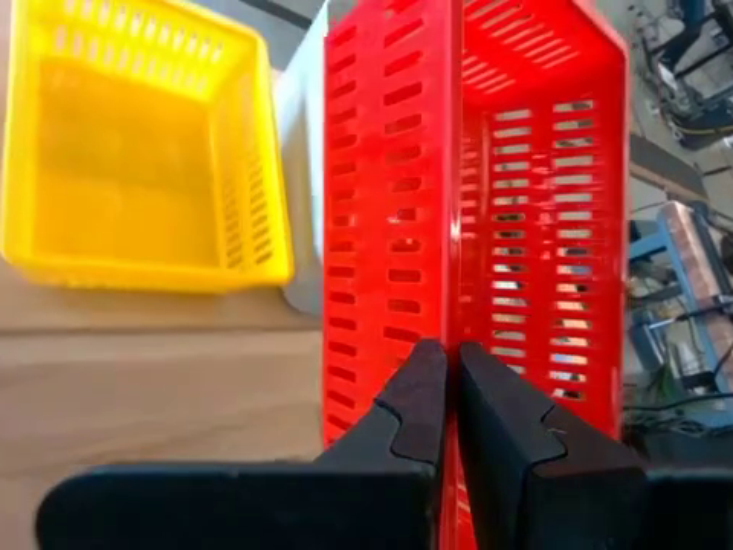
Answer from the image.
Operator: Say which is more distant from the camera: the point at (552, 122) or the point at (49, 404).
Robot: The point at (49, 404).
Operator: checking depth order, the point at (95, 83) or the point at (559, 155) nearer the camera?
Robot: The point at (559, 155).
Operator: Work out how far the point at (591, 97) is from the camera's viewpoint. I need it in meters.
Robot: Around 0.199 m.
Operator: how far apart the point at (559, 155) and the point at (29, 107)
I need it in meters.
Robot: Around 0.227 m.
